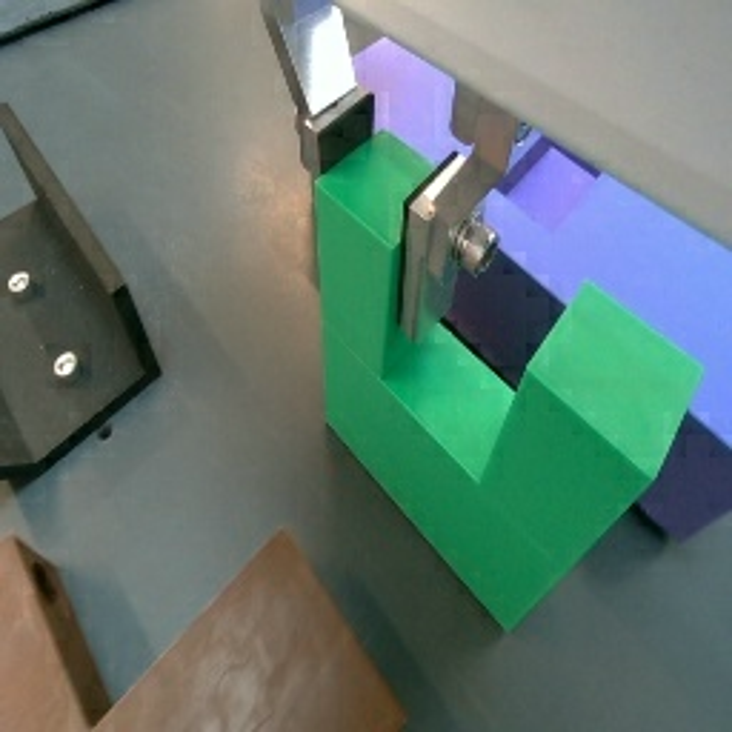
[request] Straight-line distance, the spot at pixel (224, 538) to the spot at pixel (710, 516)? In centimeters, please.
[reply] about 19.0 cm
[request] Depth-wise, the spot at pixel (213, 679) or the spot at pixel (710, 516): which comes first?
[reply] the spot at pixel (213, 679)
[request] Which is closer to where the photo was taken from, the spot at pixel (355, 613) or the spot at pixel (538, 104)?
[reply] the spot at pixel (538, 104)
